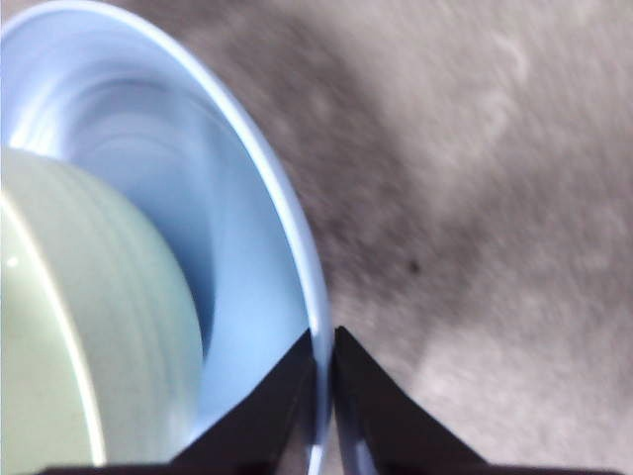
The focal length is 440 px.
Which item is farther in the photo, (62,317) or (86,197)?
(86,197)

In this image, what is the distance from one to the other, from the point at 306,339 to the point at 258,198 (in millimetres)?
50

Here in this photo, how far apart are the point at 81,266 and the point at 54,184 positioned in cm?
2.7

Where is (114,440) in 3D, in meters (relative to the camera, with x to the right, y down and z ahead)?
(-0.047, 0.046, 0.100)

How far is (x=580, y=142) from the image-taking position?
0.343 ft

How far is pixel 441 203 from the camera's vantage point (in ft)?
0.402

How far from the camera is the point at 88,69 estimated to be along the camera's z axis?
16.1 cm

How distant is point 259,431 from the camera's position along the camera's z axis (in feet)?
0.241

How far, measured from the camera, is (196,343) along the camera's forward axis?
0.469ft

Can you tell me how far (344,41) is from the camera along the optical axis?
0.127 m

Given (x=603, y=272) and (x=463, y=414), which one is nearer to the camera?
(x=603, y=272)

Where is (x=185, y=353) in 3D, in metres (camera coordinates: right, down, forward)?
(-0.041, 0.035, 0.133)

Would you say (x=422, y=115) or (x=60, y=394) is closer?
(x=422, y=115)

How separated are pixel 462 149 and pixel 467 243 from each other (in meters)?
0.025

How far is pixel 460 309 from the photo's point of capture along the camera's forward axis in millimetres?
125

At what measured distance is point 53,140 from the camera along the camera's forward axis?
0.181m

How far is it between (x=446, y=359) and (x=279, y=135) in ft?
0.281
